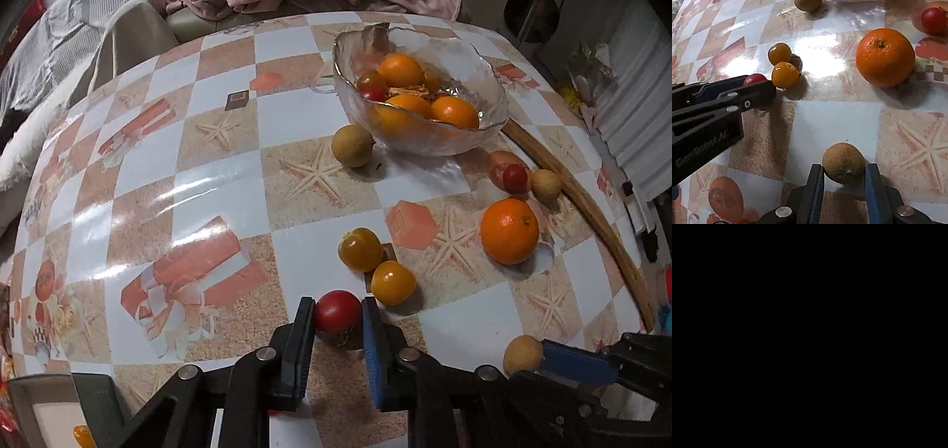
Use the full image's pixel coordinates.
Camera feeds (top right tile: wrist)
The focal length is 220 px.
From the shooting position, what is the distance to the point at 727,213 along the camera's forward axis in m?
0.171

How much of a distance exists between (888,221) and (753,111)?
15.1 centimetres

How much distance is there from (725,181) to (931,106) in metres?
0.182

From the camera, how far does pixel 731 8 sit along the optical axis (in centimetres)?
28.5

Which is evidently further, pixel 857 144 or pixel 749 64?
pixel 749 64

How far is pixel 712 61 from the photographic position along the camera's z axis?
0.255m

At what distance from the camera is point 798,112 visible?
0.545 feet

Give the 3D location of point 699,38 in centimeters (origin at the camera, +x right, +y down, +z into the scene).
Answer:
(-18.5, -11.9, 30.4)

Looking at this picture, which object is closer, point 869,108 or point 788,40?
point 869,108

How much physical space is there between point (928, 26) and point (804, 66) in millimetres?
105

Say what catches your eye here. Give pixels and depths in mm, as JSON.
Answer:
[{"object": "brown longan", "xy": [843, 163], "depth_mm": 112}]

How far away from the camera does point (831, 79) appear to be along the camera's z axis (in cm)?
16.2

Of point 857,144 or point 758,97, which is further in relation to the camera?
point 758,97

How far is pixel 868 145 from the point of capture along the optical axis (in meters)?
0.133

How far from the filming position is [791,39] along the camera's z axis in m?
0.196

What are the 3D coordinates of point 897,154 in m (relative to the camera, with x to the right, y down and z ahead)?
(0.053, 0.026, 0.123)

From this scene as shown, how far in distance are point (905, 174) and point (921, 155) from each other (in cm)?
1.5

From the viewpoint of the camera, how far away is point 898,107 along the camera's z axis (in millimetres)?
131
